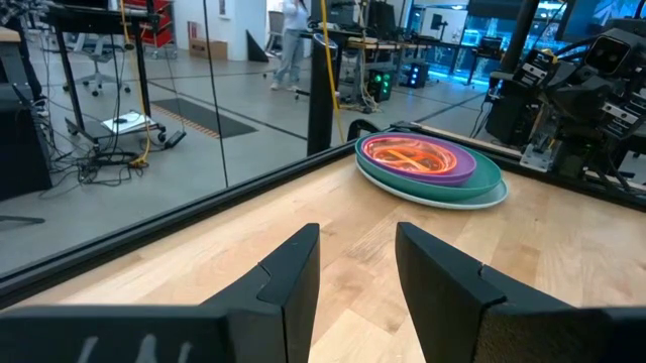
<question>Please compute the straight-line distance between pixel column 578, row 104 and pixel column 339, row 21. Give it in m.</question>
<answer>4.45 meters</answer>
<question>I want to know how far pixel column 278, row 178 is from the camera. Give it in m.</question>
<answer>0.51 meters</answer>
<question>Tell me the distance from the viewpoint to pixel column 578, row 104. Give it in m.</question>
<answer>0.45 meters</answer>
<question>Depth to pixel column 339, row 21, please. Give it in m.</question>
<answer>4.37 meters</answer>
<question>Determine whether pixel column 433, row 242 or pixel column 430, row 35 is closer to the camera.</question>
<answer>pixel column 433, row 242</answer>
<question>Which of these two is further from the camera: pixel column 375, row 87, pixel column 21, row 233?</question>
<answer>pixel column 375, row 87</answer>
